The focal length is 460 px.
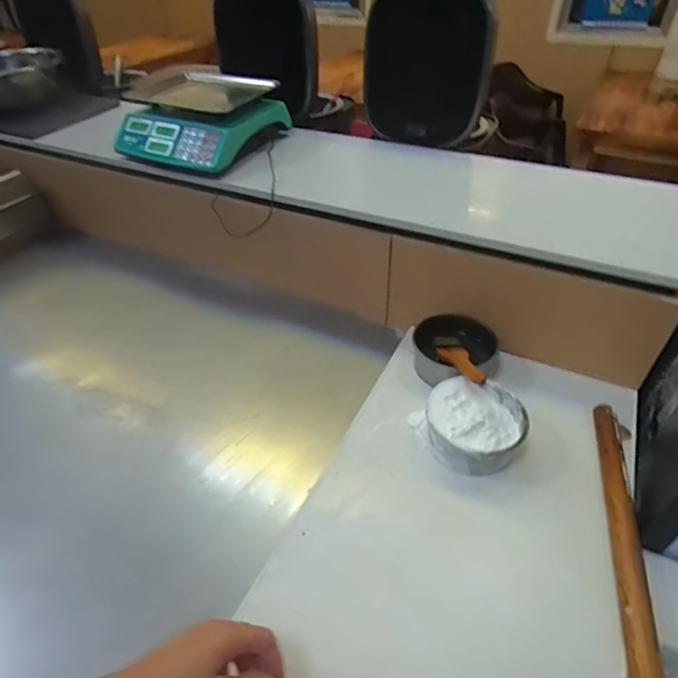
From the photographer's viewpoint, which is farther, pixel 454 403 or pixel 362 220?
pixel 362 220

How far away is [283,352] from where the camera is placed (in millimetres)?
1014

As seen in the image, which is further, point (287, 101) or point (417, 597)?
point (287, 101)

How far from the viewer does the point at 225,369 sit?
3.269ft

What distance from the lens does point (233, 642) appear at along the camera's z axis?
386mm

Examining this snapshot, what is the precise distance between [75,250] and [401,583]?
3.112ft

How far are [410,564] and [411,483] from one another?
102 mm

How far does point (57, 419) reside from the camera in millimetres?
779

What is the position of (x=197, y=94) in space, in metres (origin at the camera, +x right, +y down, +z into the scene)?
(-0.304, -0.527, 0.998)

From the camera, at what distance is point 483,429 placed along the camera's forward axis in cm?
62.4

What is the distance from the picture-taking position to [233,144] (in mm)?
875

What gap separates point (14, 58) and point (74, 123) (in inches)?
10.39

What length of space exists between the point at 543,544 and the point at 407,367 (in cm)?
31.6

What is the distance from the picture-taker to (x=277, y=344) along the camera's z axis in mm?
1010

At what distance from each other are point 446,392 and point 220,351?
53.1 centimetres

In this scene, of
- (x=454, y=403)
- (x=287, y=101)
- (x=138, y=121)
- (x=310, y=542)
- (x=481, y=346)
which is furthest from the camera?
(x=287, y=101)

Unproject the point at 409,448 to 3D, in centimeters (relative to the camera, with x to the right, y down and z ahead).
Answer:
(10.0, 15.6, 66.0)

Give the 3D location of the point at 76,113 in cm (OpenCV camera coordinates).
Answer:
(-66.4, -56.9, 117.1)

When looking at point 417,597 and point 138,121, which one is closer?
point 417,597

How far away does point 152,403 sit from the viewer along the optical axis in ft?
3.138

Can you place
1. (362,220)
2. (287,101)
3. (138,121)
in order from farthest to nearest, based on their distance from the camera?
(287,101) > (138,121) > (362,220)

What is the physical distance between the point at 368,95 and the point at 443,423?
797mm

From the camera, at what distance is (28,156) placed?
1.071 metres
